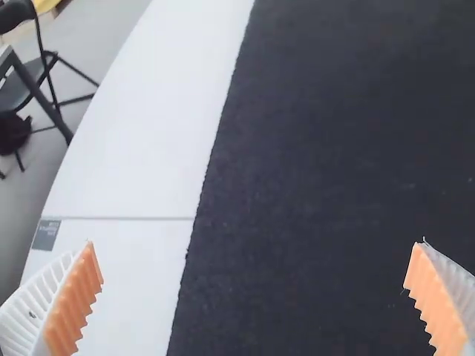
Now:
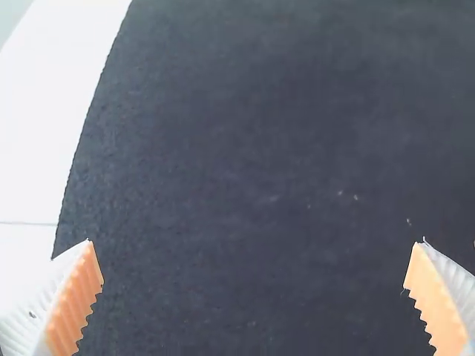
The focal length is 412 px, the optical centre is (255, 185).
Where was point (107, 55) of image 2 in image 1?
[236, 59]
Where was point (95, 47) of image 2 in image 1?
[221, 50]
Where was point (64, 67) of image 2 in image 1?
[191, 70]
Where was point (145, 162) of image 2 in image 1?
[285, 155]
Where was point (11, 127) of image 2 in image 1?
[138, 128]
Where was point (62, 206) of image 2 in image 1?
[200, 200]
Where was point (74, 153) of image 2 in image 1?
[211, 149]
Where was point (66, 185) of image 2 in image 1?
[204, 179]
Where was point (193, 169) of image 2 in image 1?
[334, 161]
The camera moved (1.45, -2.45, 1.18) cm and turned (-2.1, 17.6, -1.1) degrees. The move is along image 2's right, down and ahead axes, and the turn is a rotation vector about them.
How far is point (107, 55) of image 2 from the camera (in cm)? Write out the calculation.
Match in image 1: (236, 59)
Lens distortion: too large to triangulate
Depth by eye ≈ 52.5 cm
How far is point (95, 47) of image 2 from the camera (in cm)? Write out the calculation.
Match in image 1: (221, 50)
Lens distortion: too large to triangulate
Depth by eye ≈ 55.2 cm
